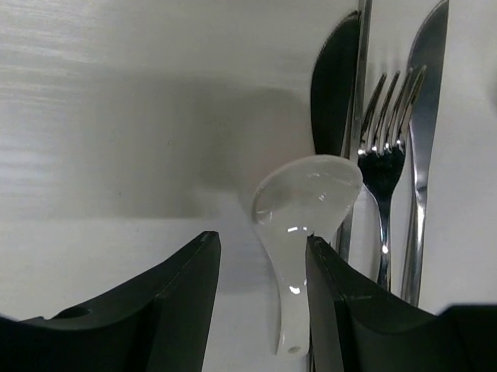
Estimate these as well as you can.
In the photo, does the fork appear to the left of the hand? No.
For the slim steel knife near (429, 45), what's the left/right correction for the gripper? Right: 63 mm.
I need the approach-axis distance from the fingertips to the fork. Roughly 41 mm.
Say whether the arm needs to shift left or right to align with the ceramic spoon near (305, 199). Right.
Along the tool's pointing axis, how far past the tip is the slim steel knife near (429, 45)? Roughly 55 mm.
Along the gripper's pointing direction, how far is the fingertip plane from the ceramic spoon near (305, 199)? Roughly 13 mm.
